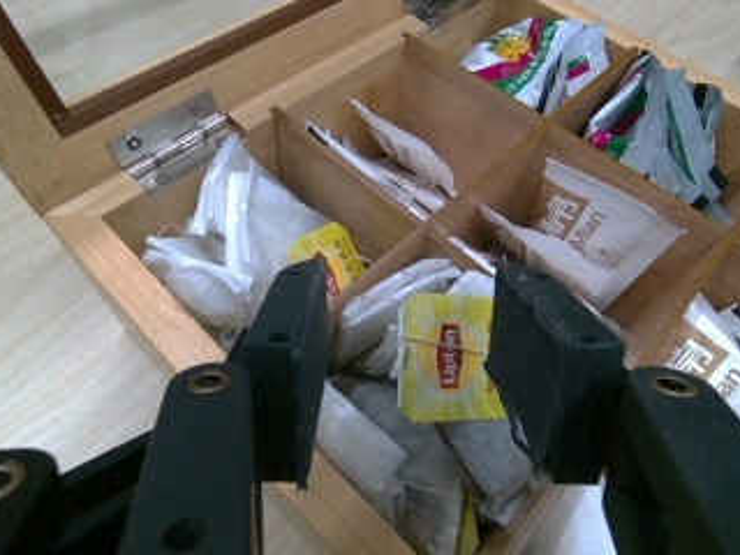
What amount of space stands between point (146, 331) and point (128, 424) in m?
0.08

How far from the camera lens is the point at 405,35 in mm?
207

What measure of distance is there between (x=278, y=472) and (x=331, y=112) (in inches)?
6.04

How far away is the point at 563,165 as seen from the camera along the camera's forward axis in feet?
0.58

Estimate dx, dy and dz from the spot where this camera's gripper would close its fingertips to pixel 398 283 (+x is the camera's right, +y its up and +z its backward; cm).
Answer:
(-0.2, 0.6, -2.8)

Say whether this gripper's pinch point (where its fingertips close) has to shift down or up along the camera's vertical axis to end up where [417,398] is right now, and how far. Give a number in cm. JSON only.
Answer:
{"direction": "down", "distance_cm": 1.9}

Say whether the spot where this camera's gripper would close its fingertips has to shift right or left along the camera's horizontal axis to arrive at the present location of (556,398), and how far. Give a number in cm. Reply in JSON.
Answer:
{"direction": "right", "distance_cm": 1.8}

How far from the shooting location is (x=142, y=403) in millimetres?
194

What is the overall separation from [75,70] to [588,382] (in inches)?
13.17

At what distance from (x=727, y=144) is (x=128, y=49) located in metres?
0.33

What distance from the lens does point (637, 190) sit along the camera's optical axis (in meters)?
0.17

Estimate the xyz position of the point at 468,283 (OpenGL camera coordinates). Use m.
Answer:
(0.024, -0.001, -0.123)

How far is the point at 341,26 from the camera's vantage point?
19.6 centimetres

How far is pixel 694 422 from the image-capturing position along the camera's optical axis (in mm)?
60

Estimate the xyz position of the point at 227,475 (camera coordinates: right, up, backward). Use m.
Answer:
(-0.015, -0.021, -0.053)

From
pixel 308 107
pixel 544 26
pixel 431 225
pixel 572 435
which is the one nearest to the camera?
pixel 572 435

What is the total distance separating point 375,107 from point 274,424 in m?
0.17

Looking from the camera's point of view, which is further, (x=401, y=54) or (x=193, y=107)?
(x=401, y=54)

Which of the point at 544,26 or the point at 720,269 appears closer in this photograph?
the point at 720,269

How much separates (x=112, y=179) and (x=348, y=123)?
0.306ft

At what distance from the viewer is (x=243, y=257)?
14.3 cm

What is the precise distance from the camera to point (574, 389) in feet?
0.23

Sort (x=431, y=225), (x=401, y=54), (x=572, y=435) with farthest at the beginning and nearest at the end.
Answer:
1. (x=401, y=54)
2. (x=431, y=225)
3. (x=572, y=435)

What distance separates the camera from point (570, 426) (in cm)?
7.3

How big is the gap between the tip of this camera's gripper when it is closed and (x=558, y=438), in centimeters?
4.6

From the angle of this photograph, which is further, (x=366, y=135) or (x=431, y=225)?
(x=366, y=135)

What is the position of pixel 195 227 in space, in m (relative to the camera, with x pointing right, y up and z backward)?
(-0.053, 0.015, -0.151)
